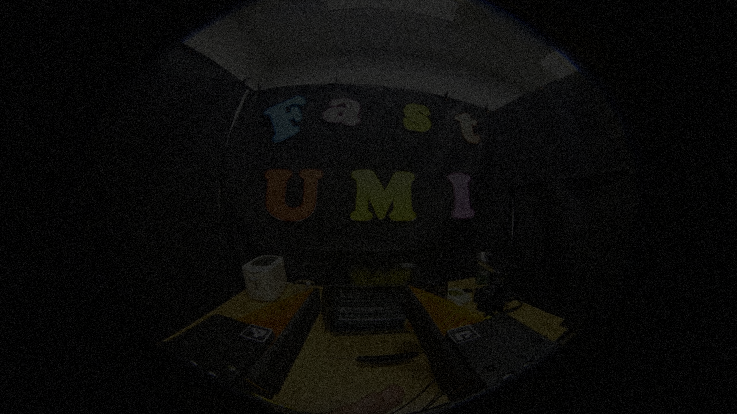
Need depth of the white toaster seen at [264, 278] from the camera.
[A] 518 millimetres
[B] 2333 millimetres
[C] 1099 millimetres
A
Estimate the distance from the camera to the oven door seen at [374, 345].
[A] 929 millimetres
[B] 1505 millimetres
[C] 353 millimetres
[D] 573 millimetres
C
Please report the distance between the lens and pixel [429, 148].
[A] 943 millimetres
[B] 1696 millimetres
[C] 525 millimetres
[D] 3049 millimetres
A
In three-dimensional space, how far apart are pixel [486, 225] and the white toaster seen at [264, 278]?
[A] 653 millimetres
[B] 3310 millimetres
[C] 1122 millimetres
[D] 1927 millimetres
C
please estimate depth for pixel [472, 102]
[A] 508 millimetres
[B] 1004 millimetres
B
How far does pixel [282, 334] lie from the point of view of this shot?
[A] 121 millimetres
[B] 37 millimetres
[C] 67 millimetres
C
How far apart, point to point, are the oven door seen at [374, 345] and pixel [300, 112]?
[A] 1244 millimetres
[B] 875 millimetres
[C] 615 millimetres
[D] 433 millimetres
A
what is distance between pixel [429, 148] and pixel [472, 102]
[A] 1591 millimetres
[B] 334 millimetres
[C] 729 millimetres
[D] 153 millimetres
C
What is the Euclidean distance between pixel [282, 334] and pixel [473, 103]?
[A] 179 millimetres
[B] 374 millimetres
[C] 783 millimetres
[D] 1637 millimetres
D
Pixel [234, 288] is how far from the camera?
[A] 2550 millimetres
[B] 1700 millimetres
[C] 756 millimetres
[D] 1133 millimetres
C
